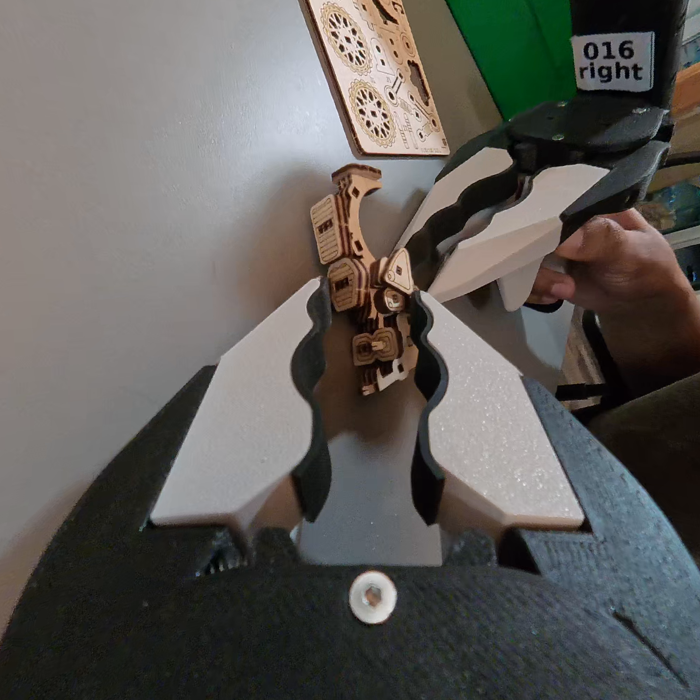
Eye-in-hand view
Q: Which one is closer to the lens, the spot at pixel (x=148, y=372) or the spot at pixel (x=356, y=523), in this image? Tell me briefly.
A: The spot at pixel (x=148, y=372).
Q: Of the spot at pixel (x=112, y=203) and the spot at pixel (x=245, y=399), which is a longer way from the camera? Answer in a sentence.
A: The spot at pixel (x=112, y=203) sits farther back.
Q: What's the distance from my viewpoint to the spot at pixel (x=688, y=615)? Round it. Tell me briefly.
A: 2 inches, roughly.
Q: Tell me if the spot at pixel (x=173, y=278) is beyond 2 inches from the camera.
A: Yes
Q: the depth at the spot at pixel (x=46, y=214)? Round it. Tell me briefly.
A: Close to 4 inches.
